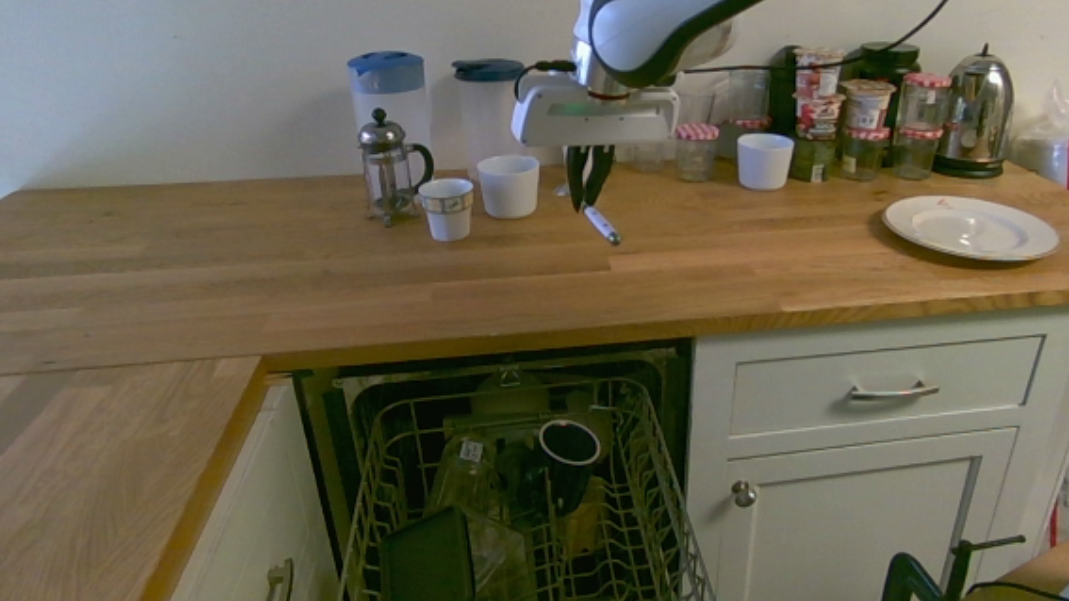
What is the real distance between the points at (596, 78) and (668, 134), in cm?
14.1
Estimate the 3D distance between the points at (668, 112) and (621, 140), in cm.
6.5
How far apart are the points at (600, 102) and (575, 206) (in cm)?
14.2
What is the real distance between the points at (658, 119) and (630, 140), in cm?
4.2
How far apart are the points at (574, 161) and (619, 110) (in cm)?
8.2
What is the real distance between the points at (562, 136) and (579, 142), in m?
0.02
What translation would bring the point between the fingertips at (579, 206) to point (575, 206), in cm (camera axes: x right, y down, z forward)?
-0.4, 0.1, -1.7
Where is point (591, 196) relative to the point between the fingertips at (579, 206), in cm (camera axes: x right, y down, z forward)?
1.5, -1.1, -1.7
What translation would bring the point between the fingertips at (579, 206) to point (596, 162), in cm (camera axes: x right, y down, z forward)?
2.2, -5.0, -4.4
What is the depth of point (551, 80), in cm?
83.5
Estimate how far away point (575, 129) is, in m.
0.87
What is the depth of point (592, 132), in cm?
88.0
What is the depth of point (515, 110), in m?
0.85
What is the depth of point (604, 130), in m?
0.88
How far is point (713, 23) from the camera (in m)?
0.65
